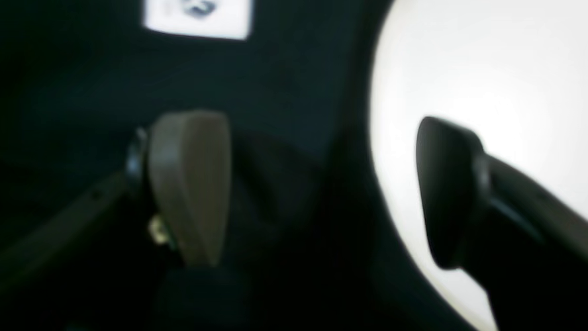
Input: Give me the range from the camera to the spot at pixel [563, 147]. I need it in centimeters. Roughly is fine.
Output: 14
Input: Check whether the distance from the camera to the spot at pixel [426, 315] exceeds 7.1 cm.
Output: Yep.
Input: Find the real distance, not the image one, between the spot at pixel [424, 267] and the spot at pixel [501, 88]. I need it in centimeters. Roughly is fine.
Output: 8
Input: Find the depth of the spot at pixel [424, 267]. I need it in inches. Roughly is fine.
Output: 5
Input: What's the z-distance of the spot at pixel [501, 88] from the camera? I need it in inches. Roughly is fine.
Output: 5
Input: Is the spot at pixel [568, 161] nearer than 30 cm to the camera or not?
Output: Yep.
